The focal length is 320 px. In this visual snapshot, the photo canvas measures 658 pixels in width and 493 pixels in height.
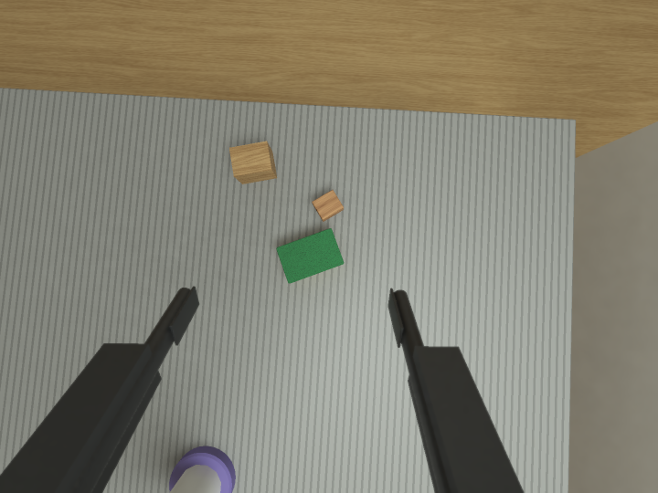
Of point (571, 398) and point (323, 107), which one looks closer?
point (323, 107)

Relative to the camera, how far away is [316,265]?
462mm

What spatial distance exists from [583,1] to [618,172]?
3.736 ft

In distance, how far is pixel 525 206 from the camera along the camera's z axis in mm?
492

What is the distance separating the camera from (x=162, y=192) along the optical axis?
502 millimetres

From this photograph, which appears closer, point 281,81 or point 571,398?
point 571,398

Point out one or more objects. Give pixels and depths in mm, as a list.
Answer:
- sponge (310,256): 463 mm
- block (327,205): 471 mm

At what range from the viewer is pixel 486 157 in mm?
497

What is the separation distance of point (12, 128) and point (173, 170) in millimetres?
267

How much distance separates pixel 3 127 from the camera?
1.680ft

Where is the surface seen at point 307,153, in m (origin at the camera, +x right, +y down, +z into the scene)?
(-0.033, -0.144, 0.502)

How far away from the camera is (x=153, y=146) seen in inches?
19.94

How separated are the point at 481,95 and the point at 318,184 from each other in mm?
1048

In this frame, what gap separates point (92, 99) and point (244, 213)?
305 mm

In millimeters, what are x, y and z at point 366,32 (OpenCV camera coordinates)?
(146, -824, 1243)

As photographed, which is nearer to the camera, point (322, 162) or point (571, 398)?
point (322, 162)

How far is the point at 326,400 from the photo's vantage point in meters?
0.479

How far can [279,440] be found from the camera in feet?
1.564
